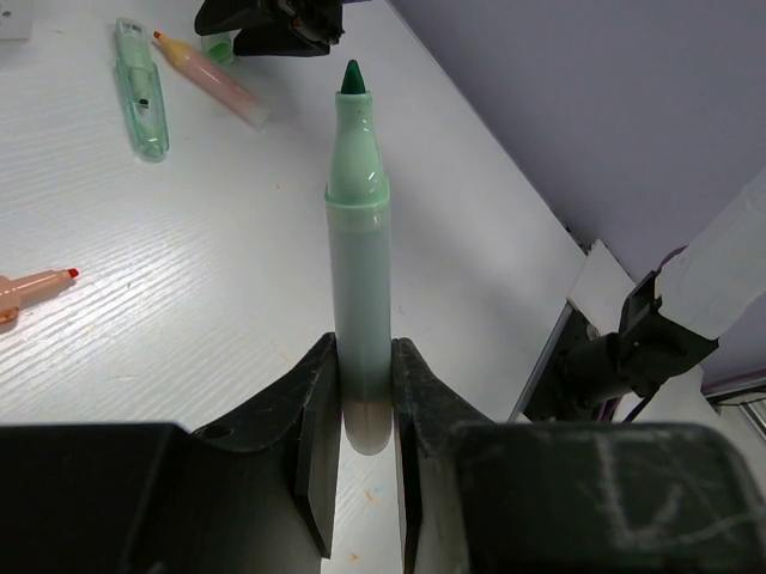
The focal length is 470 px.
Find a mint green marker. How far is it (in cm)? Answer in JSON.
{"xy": [357, 200], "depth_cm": 10.3}
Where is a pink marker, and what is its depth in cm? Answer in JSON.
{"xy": [193, 65], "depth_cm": 36.8}
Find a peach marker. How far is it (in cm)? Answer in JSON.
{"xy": [22, 292], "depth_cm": 23.4}
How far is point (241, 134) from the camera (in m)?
0.382
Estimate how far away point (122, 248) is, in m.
0.285
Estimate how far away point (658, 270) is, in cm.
40.8
